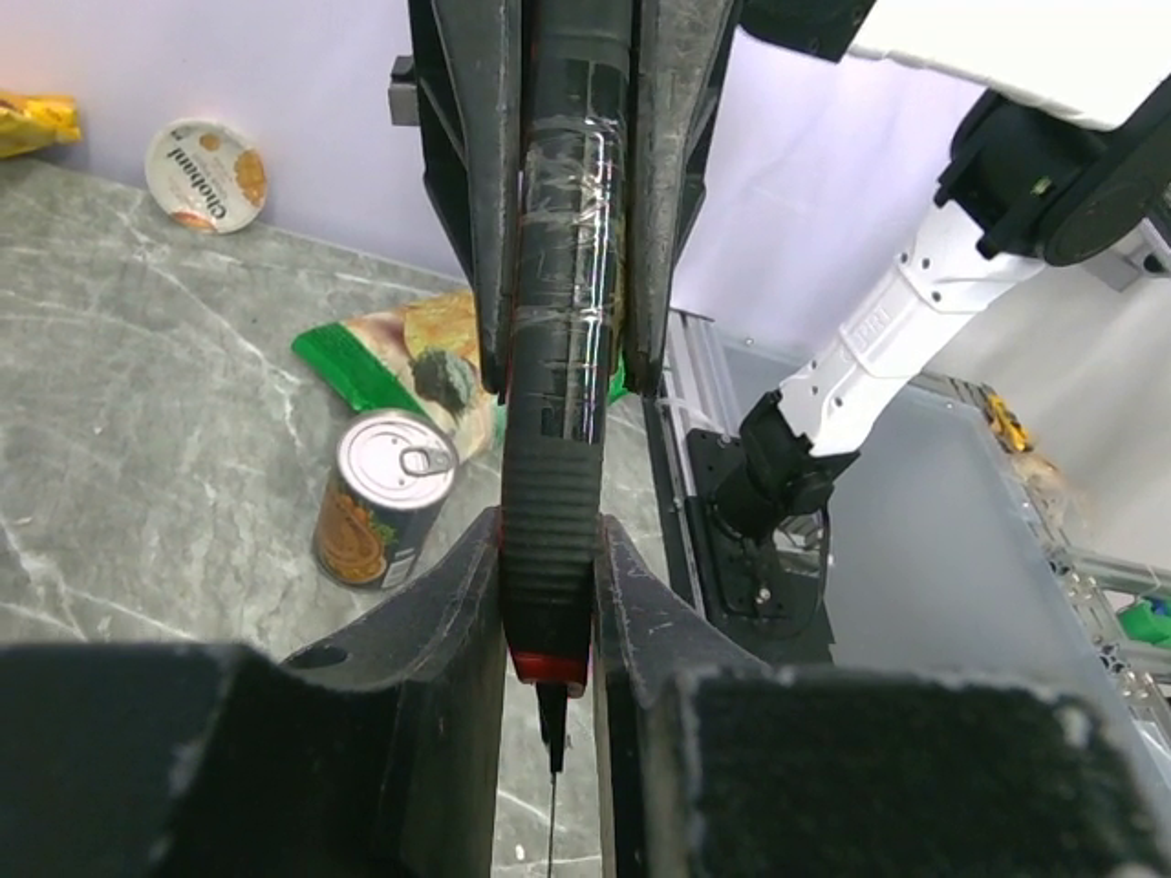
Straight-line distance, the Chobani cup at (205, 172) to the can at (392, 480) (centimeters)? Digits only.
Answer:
38.1
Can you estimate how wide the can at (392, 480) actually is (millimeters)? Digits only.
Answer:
65
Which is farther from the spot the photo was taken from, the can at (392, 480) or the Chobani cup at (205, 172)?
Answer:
Chobani cup
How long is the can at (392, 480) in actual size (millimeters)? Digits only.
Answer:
122
